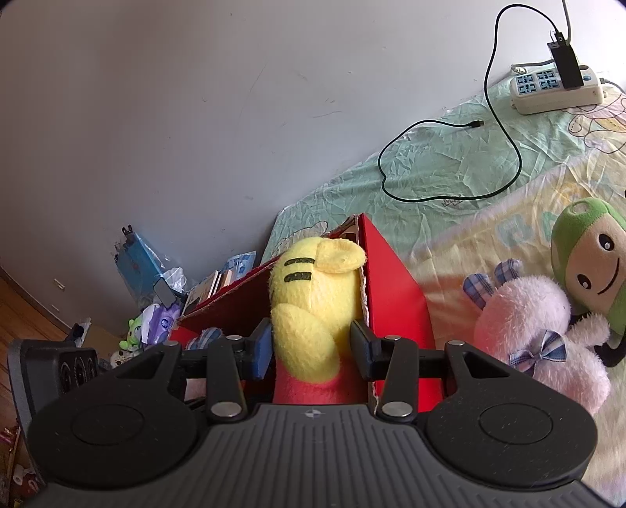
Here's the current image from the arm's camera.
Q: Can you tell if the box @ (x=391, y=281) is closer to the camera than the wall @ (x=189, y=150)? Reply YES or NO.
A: YES.
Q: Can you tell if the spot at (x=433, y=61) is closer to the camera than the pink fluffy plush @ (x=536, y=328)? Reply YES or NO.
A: NO.
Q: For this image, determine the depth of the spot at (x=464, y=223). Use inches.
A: The camera is 12.1 in from the spot at (x=464, y=223).
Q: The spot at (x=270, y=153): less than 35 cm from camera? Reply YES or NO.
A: NO.
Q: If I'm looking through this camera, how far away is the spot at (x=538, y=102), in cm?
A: It's about 29.5 cm away.
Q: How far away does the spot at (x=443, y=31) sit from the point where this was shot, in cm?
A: Roughly 37.9 cm.
